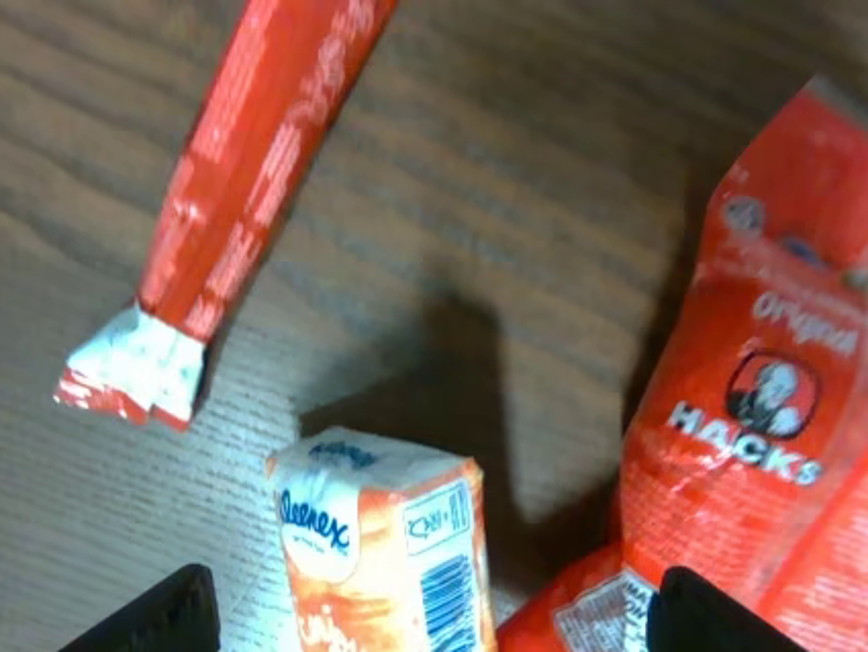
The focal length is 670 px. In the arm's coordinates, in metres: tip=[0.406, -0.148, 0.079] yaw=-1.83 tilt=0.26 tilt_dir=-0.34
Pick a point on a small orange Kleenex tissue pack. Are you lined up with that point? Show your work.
Small orange Kleenex tissue pack: pixel (393, 595)
Spot straight below the gripper: (419, 504)
Gap right in the picture ≈ -0.005 m
Gap up in the picture ≈ -0.019 m
Picture right, in the arm's axes = (cos(yaw), sin(yaw)) = (cos(-1.83), sin(-1.83)) = (-0.256, -0.967)
Picture up, in the arm's axes = (-sin(yaw), cos(yaw)) = (0.967, -0.256)
Move = gap right × picture right + gap up × picture up = -0.005 × (-0.256, -0.967) + (-0.019) × (0.967, -0.256) = (-0.017, 0.010) m
Target = tip + move = (0.406, -0.148) + (-0.017, 0.010) = (0.389, -0.138) m
Distance to move = √((-0.017)² + 0.010²) = 0.01972 m
Lined up (within 0.02 m)? 0.01972 < 0.02, so yes
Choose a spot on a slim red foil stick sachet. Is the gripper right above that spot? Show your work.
Slim red foil stick sachet: pixel (250, 187)
Spot straight below the gripper: (419, 504)
Gap right in the picture ≈ -0.039 m
Gap up in the picture ≈ 0.063 m
Picture right, in the arm's axes = (cos(yaw), sin(yaw)) = (cos(-1.83), sin(-1.83)) = (-0.256, -0.967)
Picture up, in the arm's axes = (-sin(yaw), cos(yaw)) = (0.967, -0.256)
Move = gap right × picture right + gap up × picture up = -0.039 × (-0.256, -0.967) + 0.063 × (0.967, -0.256) = (0.071, 0.022) m
Target = tip + move = (0.406, -0.148) + (0.071, 0.022) = (0.477, -0.126) m
Distance to move = √(0.071² + 0.022²) = 0.074 m
Lined up (within 0.02 m)? 0.074 ≥ 0.02, so no
